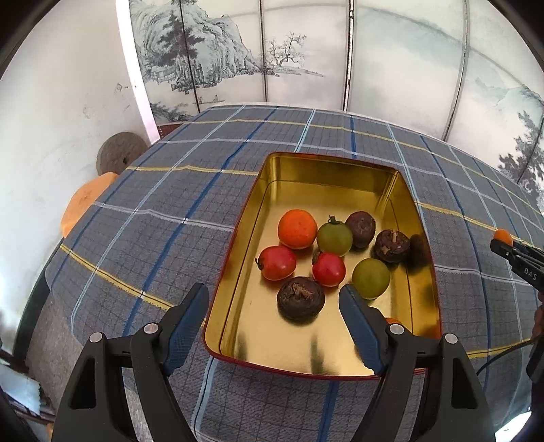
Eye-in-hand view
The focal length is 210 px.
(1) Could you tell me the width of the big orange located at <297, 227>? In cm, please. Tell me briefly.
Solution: About 3.9 cm, judging by the image.
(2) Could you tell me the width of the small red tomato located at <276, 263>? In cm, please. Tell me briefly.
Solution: About 3.3 cm, judging by the image.
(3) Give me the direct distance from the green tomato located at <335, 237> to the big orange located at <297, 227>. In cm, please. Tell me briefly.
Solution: Roughly 3.7 cm.
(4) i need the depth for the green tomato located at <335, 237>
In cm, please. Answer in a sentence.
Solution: It's roughly 19.0 cm from the lens.
